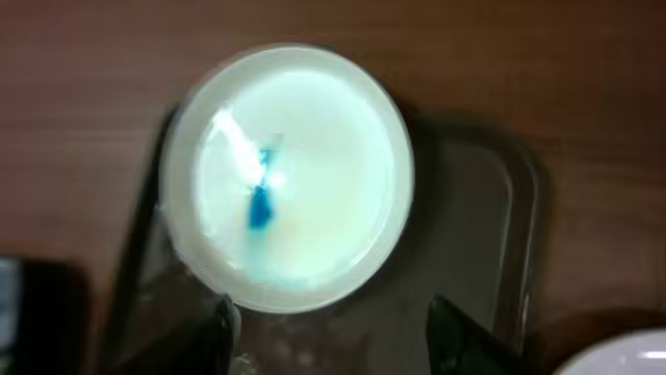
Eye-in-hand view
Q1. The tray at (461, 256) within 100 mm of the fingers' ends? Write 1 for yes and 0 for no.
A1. 0

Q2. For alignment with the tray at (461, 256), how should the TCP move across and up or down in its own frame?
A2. 92 mm right and 72 mm down

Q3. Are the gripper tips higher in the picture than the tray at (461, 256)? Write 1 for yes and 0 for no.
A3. 0

